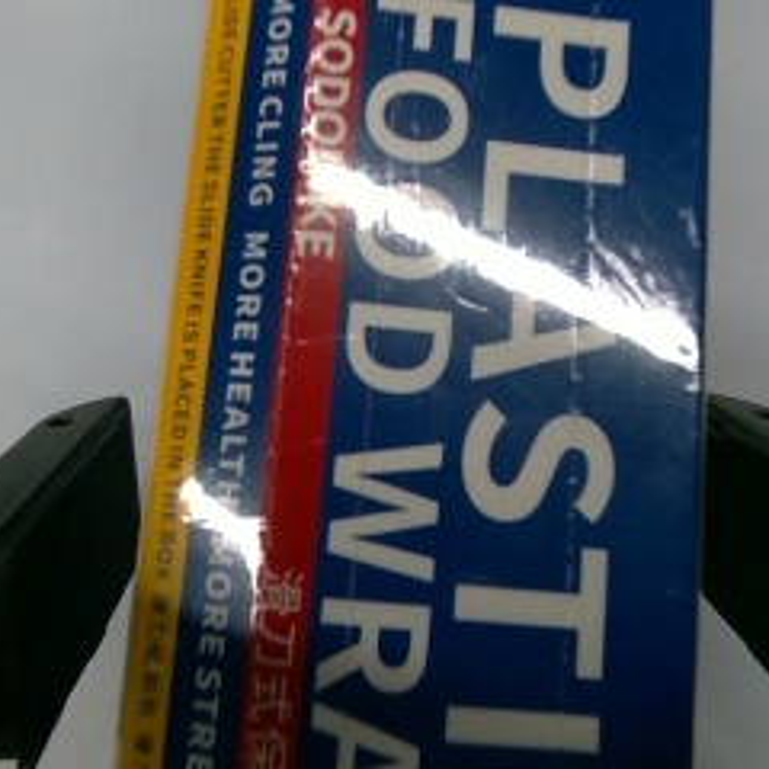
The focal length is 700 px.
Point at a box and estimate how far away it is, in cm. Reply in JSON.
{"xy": [414, 584], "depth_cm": 6.4}
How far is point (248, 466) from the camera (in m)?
0.066
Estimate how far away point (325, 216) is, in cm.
6.9
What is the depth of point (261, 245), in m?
0.069
